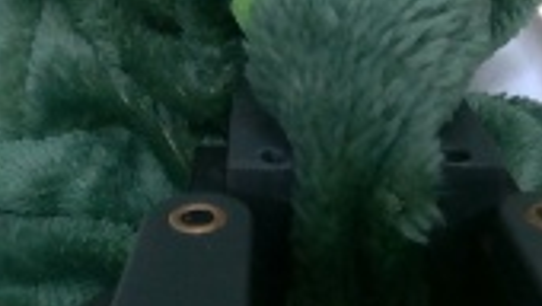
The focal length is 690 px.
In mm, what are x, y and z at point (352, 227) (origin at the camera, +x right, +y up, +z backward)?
(9, -8, -82)

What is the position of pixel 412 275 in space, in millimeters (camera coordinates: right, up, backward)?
(16, -14, -82)

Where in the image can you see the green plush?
[227,7]

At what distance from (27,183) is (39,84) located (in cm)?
2.6

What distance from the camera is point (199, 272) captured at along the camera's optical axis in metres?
0.067

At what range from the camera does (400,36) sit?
78 mm

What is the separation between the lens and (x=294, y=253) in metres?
0.083

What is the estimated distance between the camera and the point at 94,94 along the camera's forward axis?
11.5 centimetres

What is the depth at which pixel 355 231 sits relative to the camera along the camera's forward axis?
0.268 feet

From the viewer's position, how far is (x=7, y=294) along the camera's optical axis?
0.333 feet

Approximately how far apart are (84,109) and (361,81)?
0.175 ft

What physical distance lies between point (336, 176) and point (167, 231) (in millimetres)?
20

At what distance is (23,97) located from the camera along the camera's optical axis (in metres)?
0.124

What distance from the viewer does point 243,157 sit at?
83mm
